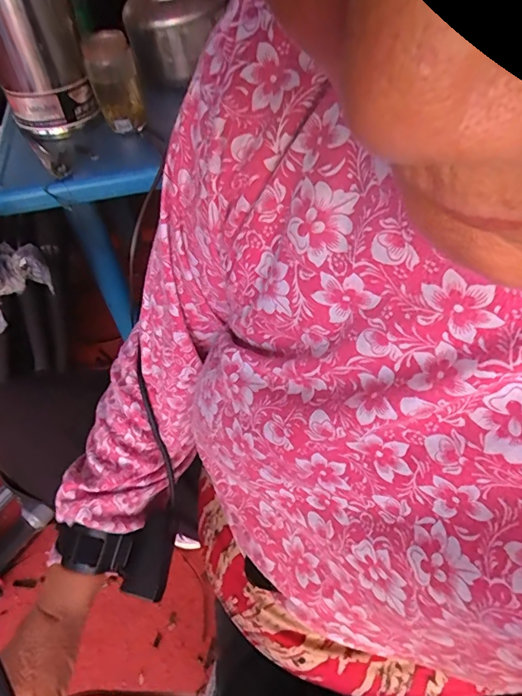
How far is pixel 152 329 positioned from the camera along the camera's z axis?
1.155ft

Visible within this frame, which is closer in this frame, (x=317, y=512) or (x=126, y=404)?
(x=317, y=512)

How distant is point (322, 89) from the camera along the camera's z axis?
0.194 m

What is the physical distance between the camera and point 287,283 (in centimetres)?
21.5

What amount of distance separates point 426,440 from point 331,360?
55 millimetres

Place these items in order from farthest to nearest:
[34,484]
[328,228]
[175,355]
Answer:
[34,484] > [175,355] > [328,228]

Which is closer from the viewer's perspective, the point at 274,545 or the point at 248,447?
the point at 248,447

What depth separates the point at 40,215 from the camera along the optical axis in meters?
0.734

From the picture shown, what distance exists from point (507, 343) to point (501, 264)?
0.201ft

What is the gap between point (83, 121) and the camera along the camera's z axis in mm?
807

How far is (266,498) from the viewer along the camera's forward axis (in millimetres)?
292

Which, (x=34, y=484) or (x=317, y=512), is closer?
(x=317, y=512)

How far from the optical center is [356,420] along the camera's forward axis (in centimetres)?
20.5

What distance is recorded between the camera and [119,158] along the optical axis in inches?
31.07

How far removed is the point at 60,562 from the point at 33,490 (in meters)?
0.254

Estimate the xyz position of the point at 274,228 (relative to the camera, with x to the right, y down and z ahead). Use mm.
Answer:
(6, -58, 222)

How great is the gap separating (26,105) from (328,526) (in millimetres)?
812

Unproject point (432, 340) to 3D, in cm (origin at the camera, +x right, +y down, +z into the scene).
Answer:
(6.8, -0.3, 18.1)

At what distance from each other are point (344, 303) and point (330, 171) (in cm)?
5.5

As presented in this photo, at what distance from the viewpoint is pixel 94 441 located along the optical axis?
1.317ft

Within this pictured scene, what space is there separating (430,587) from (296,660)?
199 millimetres

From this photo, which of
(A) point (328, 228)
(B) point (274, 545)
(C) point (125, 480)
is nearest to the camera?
(A) point (328, 228)

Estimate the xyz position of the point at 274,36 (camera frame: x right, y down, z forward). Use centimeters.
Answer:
(0.6, -13.4, 19.7)
